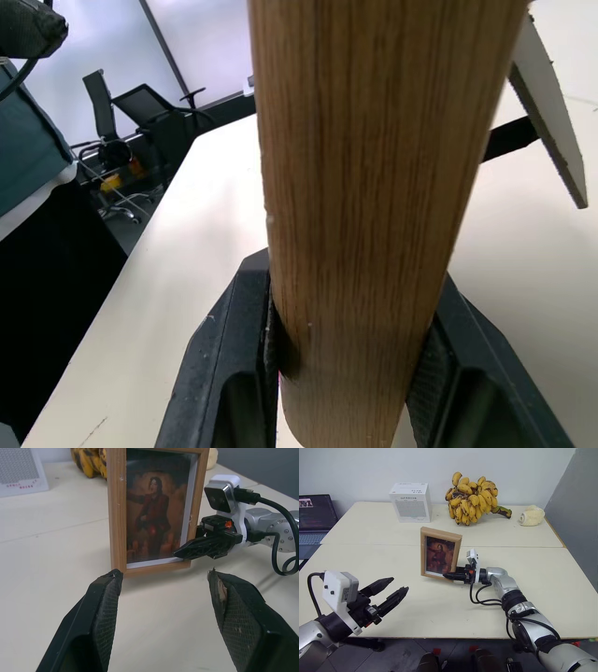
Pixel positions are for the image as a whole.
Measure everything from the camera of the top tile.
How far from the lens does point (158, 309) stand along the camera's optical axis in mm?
254

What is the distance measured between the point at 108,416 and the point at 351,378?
0.575 ft

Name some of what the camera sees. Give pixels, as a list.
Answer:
- fold-out stand (547,103)

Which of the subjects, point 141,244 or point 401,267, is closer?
point 401,267

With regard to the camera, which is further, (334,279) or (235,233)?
(235,233)

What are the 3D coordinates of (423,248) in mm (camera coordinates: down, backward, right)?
(4, -54, 19)

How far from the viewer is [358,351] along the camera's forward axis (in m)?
0.065

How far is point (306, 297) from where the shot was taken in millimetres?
60

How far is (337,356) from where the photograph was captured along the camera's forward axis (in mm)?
66

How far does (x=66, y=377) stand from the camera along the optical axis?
0.235 meters

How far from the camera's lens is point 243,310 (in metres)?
0.065

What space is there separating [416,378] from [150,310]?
228 millimetres

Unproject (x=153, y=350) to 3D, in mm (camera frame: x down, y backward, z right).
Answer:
(76, -219, -85)

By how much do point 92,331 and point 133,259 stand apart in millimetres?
90

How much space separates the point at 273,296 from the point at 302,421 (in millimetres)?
39

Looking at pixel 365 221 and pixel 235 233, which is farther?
pixel 235 233

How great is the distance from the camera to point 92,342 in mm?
255

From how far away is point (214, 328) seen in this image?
63 mm
